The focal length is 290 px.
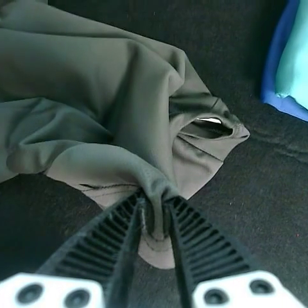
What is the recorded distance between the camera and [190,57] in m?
0.262

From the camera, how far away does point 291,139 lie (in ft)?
0.875

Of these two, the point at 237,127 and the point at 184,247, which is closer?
the point at 184,247

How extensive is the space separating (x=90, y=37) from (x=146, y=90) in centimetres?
6.1

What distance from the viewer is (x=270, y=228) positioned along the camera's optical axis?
10.23 inches

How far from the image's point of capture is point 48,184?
24.7cm

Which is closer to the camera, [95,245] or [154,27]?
[95,245]

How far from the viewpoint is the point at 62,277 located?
0.084m

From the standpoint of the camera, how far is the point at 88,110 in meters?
0.219

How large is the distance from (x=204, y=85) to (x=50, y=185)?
0.156m

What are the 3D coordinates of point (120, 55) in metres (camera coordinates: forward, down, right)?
(0.211, -0.071, -0.024)

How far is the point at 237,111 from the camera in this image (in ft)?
0.864

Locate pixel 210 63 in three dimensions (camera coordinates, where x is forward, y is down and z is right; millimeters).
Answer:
(263, -84, 52)

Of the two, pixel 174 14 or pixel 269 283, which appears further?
pixel 174 14

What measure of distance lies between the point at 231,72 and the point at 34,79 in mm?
166

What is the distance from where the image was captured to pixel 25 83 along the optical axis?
0.715 ft

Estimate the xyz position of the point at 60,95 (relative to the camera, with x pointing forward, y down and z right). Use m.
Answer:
(0.218, -0.043, -0.068)

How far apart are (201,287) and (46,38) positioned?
199 mm

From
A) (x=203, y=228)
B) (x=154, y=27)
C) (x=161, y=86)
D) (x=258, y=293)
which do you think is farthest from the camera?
(x=154, y=27)

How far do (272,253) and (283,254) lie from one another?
0.036 feet

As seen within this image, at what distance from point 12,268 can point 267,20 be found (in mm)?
312

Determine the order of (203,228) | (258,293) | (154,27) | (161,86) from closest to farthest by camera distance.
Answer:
(258,293) < (203,228) < (161,86) < (154,27)

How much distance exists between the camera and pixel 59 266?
0.087 metres
